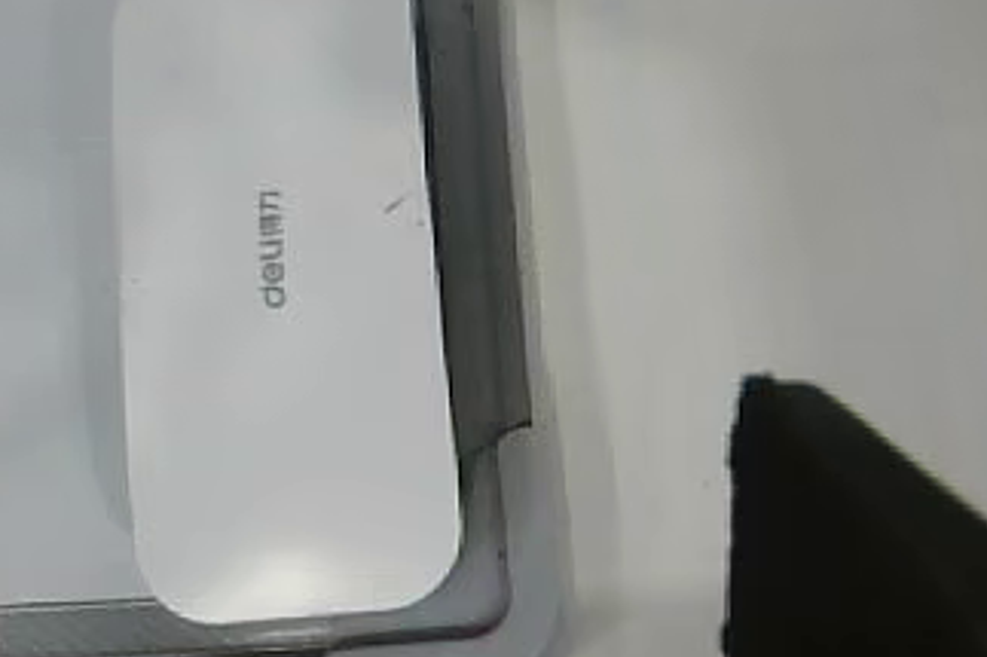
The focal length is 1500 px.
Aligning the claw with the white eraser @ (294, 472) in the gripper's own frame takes 0.7 cm to the left and 8.8 cm down.
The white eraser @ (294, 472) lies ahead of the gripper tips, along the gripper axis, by 12.4 cm.
